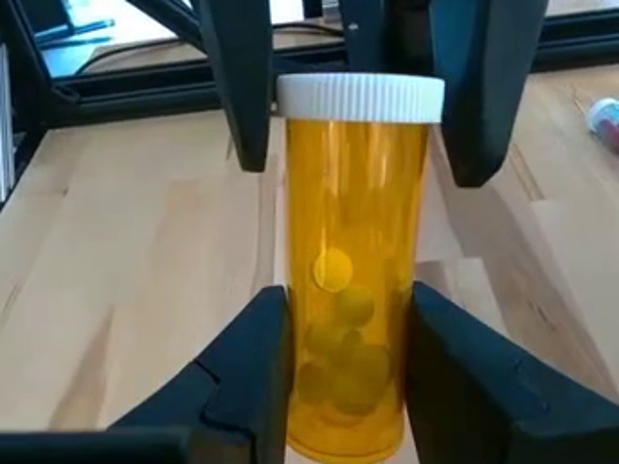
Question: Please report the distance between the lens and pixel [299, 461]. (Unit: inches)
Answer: about 11.3 inches

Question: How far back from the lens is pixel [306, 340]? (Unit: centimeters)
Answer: about 9.6 centimeters

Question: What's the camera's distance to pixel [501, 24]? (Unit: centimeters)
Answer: about 9.1 centimeters

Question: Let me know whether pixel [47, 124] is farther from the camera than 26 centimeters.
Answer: yes

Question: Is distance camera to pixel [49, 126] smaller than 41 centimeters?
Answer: no

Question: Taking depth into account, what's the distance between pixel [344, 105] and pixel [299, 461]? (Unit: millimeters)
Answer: about 238 millimeters

